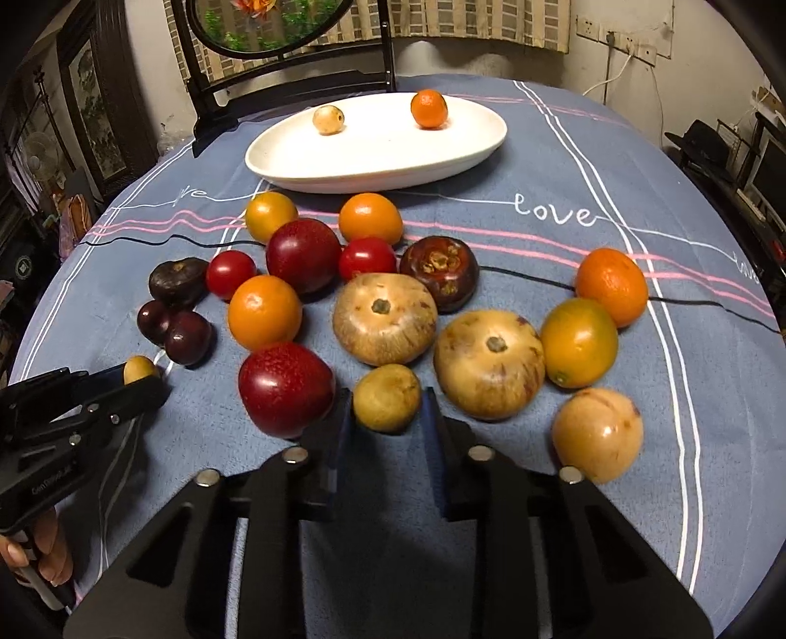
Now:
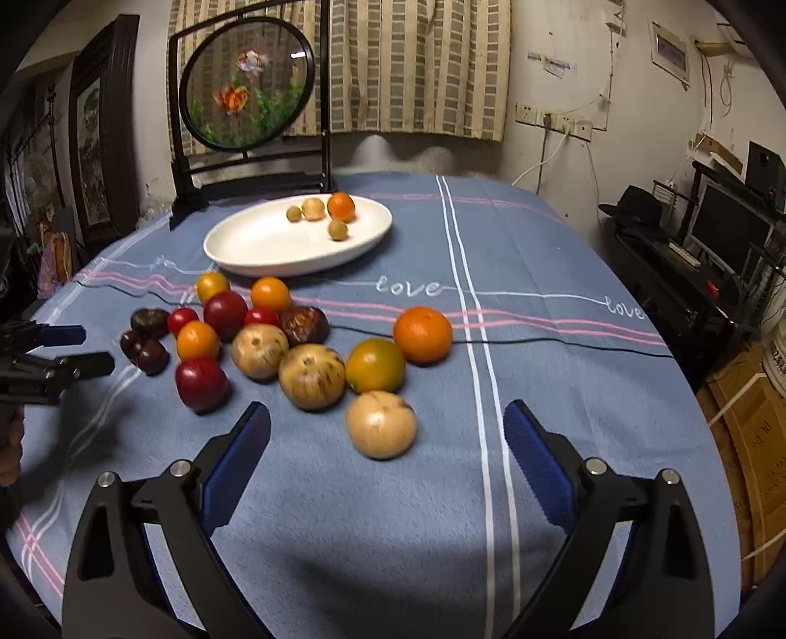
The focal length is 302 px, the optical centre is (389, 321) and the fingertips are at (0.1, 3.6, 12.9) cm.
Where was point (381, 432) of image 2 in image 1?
[620, 457]
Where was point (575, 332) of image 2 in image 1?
[725, 295]
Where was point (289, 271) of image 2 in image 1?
[386, 183]
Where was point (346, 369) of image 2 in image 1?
[547, 353]
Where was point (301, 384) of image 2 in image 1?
[496, 389]
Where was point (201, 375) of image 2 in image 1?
[291, 382]
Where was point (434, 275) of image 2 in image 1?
[576, 198]
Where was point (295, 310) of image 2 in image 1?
[427, 245]
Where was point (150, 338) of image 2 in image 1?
[182, 308]
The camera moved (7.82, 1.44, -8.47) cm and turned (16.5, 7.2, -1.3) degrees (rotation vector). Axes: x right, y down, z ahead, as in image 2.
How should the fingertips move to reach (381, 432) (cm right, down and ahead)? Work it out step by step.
In image 1: (620, 457)
Lens distortion: too large to triangulate
Depth ≈ 15.5 cm
Right of the camera ≈ -0.4 cm
Down from the camera ≈ 6.0 cm
Offset = (right, down, depth) - fingertips = (-0.4, 6.0, 15.5) - (0.1, 3.6, 12.9) = (-0.5, 2.4, 2.6) cm
Between the fingers? no
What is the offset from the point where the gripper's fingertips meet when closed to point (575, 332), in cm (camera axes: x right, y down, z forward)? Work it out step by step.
In image 1: (725, 295)
Lens distortion: too large to triangulate
Depth ≈ 23.7 cm
Right of the camera ≈ 17.0 cm
Down from the camera ≈ 1.0 cm
Offset = (right, down, depth) - fingertips = (17.0, 1.0, 23.7) - (0.1, 3.6, 12.9) = (16.9, -2.6, 10.8) cm
Between the fingers? no
